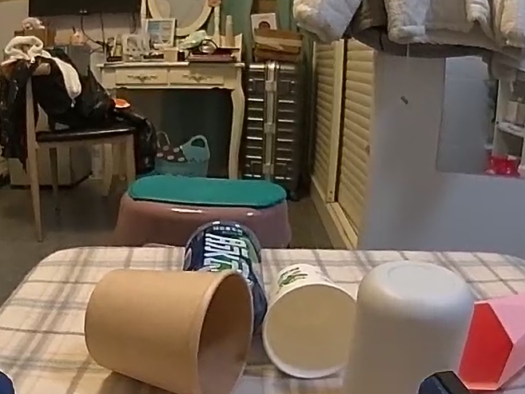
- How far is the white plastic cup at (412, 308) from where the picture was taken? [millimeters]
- Around 237 mm.
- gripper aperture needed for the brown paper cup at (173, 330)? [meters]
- It measures about 0.075 m.
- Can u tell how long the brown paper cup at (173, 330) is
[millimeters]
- Somewhere around 117 mm.
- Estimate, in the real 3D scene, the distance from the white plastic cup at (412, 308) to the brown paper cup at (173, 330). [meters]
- I'd say 0.134 m.
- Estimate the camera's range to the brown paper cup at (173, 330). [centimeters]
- Around 27.9 cm.
